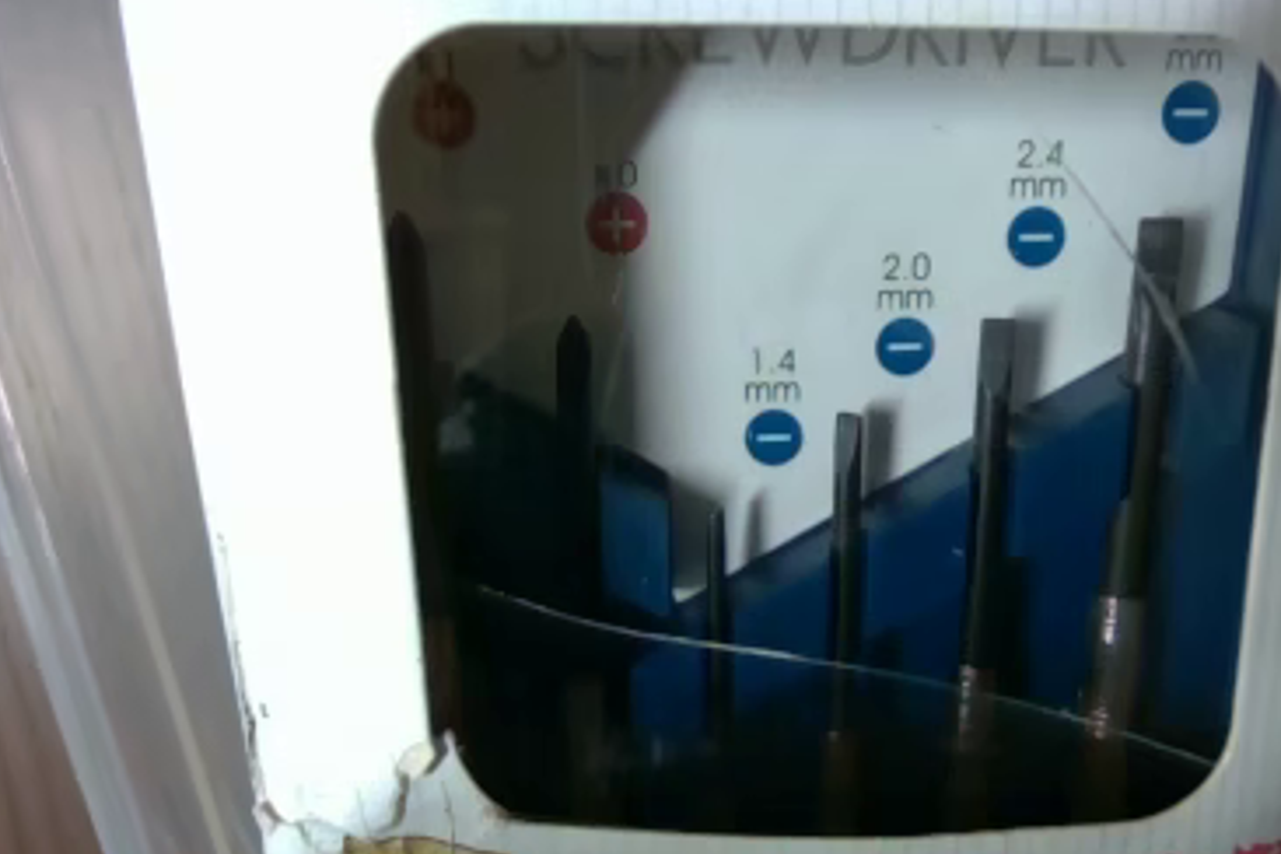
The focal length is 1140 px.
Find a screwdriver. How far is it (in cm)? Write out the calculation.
Pixel: (1160, 246)
Edge pixels: (1097, 818), (1164, 220)
Span in pixels = √((1164 - 1097)² + (818 - 220)²) = 602 px
Physical span ≈ 3.8 cm
Depth = focal length × physical span / span in pixels = 1140 × 3.8 / 602 = 7.2 cm
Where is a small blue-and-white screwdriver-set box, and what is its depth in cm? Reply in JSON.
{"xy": [810, 253], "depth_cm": 7.5}
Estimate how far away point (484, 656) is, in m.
0.07
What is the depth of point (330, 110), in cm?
6.0
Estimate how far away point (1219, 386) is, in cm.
6.8
